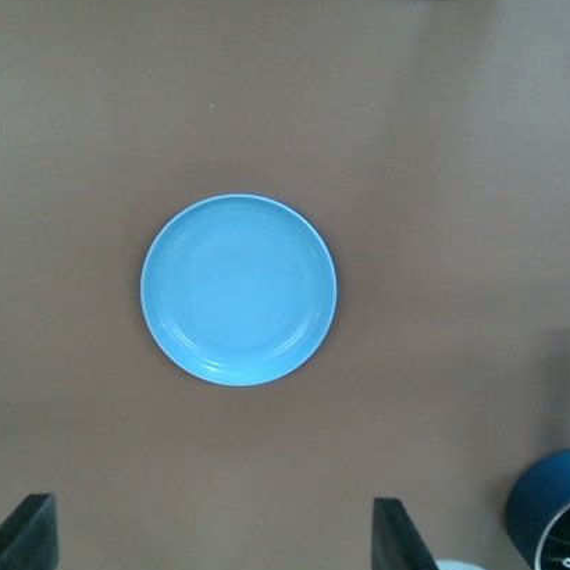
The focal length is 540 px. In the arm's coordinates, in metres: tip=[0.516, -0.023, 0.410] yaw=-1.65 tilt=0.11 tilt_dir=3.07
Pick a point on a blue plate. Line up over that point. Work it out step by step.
Blue plate: pixel (239, 291)
Going straight down, the gripper lands at: (240, 285)
Gap right in the picture ≈ 0.000 m
Gap up in the picture ≈ -0.007 m
Picture right, in the arm's axes = (cos(yaw), sin(yaw)) = (cos(-1.65), sin(-1.65)) = (-0.079, -0.997)
Picture up, in the arm's axes = (-sin(yaw), cos(yaw)) = (0.997, -0.079)
Move = gap right · picture right + gap up · picture up = 0.000 · (-0.079, -0.997) + (-0.007) · (0.997, -0.079) = (-0.007, 0.001) m
Goal = tip + move = (0.516, -0.023) + (-0.007, 0.001) = (0.509, -0.022) m
Distance to move = √((-0.007)² + 0.001²) = 0.007 m
Lined up before the move (within 0.02 m)? 0.007 < 0.02, so yes
